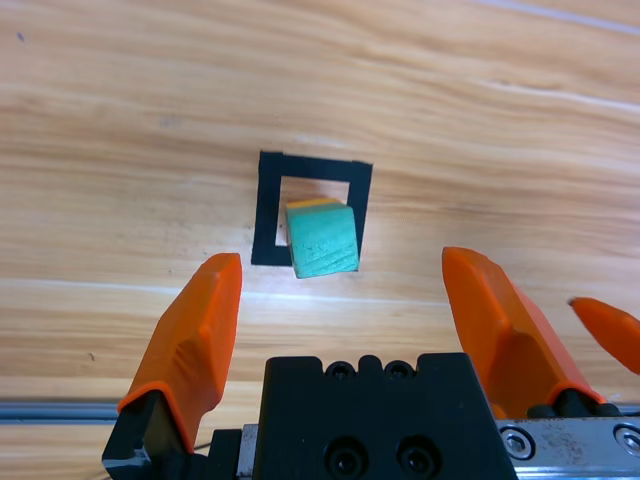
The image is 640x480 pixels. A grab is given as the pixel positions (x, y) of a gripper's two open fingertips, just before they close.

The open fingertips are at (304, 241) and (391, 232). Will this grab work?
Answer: No

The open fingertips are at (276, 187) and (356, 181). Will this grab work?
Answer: No

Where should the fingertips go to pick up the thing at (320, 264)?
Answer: [[273, 242], [361, 229]]

